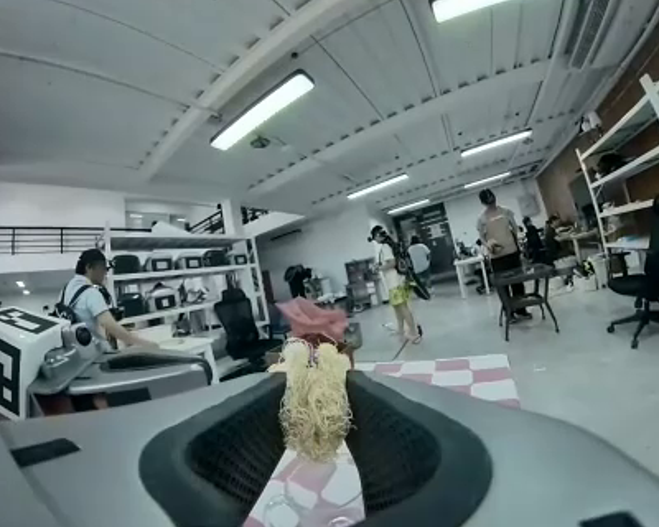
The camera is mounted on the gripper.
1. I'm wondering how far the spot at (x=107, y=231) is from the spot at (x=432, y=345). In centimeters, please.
approximately 375.2 cm
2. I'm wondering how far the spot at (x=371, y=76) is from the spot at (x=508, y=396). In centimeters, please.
approximately 280.4 cm
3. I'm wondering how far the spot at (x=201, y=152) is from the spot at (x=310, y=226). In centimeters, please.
approximately 276.5 cm
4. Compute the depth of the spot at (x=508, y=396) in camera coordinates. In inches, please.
approximately 15.1 in
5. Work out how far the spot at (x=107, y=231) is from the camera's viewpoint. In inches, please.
approximately 75.2 in
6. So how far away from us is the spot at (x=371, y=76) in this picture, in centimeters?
approximately 215.6 cm
